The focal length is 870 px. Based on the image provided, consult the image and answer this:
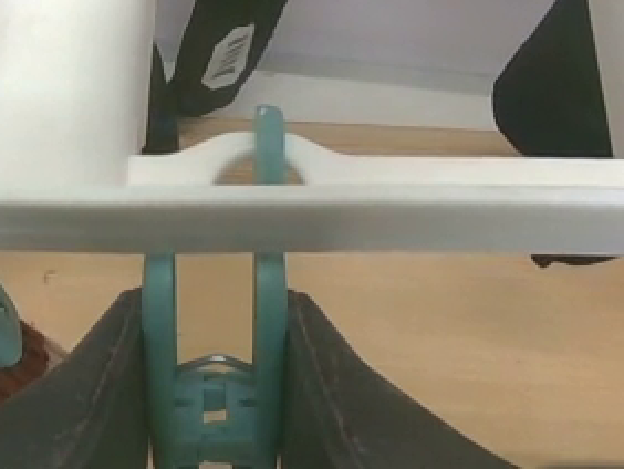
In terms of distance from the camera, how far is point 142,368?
0.12 metres

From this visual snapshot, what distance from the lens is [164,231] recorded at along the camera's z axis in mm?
139

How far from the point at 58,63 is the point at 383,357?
445 mm

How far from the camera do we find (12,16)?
0.15 metres

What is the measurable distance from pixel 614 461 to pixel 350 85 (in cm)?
32.9

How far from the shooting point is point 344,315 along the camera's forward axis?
58.2 cm

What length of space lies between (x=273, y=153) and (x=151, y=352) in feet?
0.12

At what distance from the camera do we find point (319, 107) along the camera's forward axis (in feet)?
2.24

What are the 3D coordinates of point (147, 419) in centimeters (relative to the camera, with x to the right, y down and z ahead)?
(-2.3, 2.7, 12.7)

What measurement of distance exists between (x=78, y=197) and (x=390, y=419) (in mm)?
66

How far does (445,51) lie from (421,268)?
0.18 m

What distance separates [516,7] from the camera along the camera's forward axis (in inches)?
25.54

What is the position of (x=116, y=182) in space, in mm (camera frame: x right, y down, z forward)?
(-31, -8, 140)

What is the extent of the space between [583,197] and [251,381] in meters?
0.06

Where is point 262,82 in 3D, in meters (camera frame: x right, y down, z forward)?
(-0.037, -0.119, 0.693)

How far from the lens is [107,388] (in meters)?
0.10

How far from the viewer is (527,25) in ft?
2.15

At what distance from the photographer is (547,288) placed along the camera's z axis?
1.970 ft
